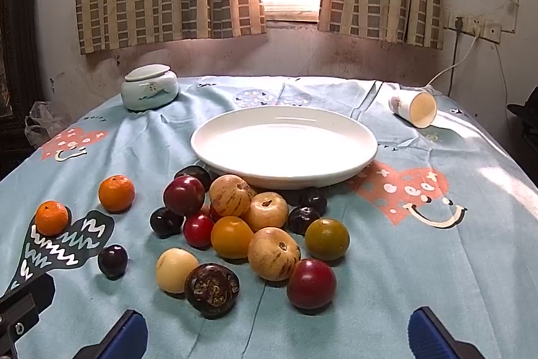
(1) Set the gripper width for the dark wrinkled fruit near column 213, row 288: how wide is it?
Solution: around 0.042 metres
(2) Tell me the distance from the viewpoint to the paper cup.
Solution: around 0.520 metres
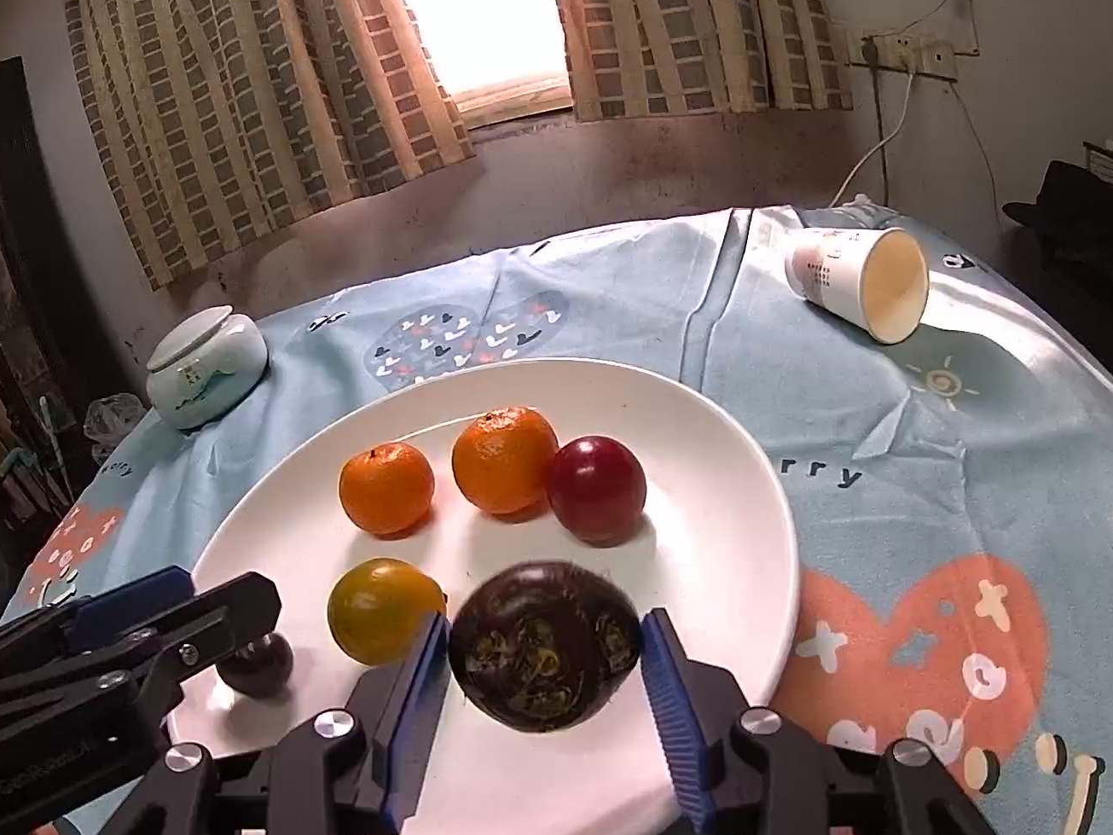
(3) Tell me the distance from the viewpoint to the white plate.
Solution: around 0.133 metres
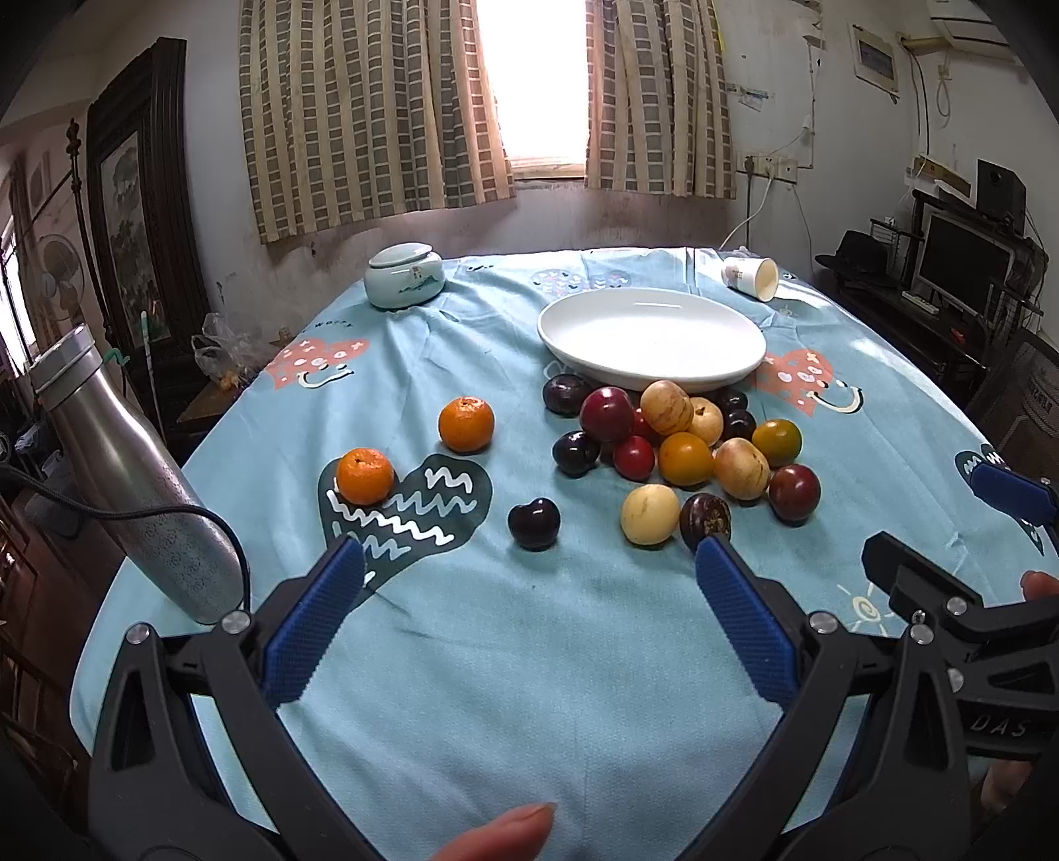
(4) Tell me the distance from the viewpoint to the paper cup.
Solution: around 0.533 metres
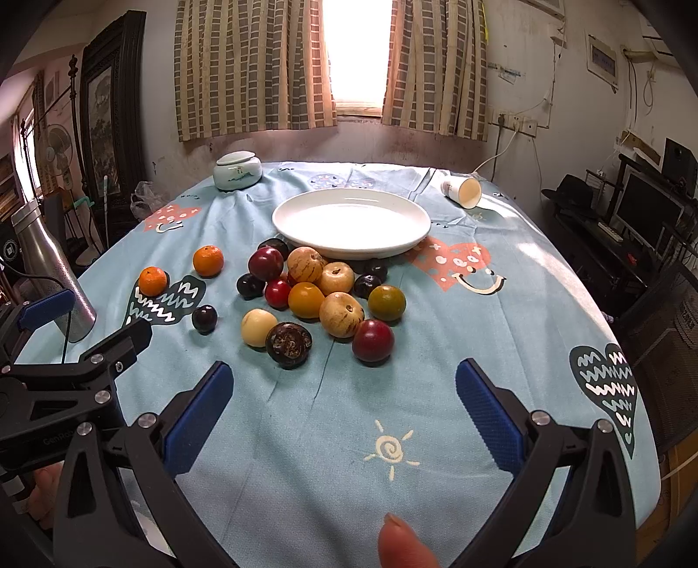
(5) Tell me the distance from the viewpoint to the blue cloth.
Solution: around 0.153 metres
